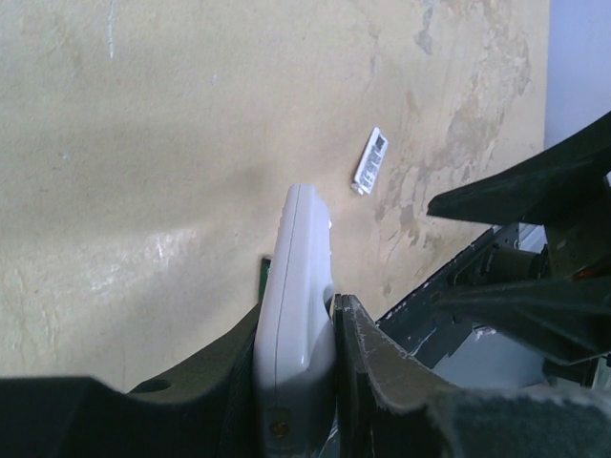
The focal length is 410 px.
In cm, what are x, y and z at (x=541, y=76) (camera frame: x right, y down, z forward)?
(36.4, -23.5, 60.5)

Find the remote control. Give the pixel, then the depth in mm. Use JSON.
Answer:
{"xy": [297, 272], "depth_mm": 126}

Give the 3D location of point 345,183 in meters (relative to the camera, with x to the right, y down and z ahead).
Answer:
(0.033, -0.037, 0.338)

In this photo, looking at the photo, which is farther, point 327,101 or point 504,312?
point 327,101

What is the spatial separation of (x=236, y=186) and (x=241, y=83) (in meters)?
0.06

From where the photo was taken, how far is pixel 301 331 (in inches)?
4.05

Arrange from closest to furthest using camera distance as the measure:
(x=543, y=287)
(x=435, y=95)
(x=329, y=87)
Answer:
(x=543, y=287), (x=329, y=87), (x=435, y=95)

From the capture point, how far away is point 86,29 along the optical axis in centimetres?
19.8

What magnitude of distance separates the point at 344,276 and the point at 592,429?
32.7cm

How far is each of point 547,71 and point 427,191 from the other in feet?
1.35

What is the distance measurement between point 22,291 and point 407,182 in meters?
0.32

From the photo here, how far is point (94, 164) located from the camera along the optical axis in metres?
0.21

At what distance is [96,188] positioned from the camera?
0.695 feet

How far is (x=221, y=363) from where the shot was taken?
0.286 ft

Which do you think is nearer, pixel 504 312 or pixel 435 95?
pixel 504 312

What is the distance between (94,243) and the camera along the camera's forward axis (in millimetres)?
216

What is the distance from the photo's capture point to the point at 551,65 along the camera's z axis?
2.102ft

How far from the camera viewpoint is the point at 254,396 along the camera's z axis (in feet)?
0.30
